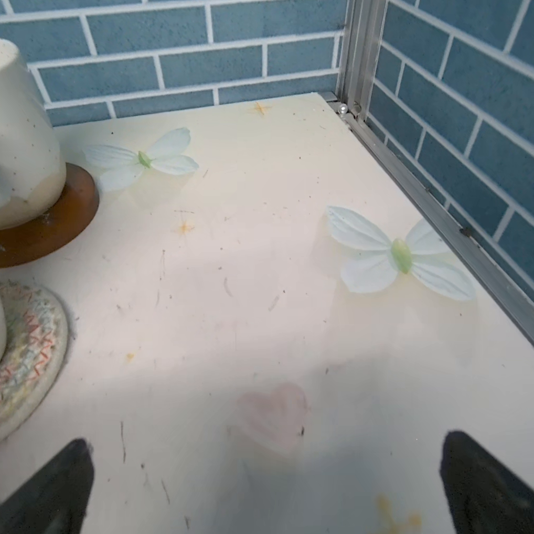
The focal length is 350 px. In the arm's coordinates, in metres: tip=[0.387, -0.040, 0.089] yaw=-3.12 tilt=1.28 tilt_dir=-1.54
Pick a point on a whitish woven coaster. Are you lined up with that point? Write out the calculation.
Whitish woven coaster: pixel (11, 400)
Where the gripper would land, going straight down: (263, 525)
Error right in the image ≈ -0.126 m
Error up in the image ≈ 0.048 m
Image right, in the arm's axes = (cos(yaw), sin(yaw)) = (cos(-3.12), sin(-3.12)) = (-1.000, -0.022)
Image up, in the arm's axes = (-sin(yaw), cos(yaw)) = (0.022, -1.000)
Move = error right × image right + error up × image up = -0.126 × (-1.000, -0.022) + 0.048 × (0.022, -1.000) = (0.127, -0.045) m
Target = tip + move = (0.387, -0.040) + (0.127, -0.045) = (0.514, -0.085) m
Distance to move = √(0.127² + (-0.045)²) = 0.135 m
Lined up (within 0.02 m)? 0.135 ≥ 0.02, so no
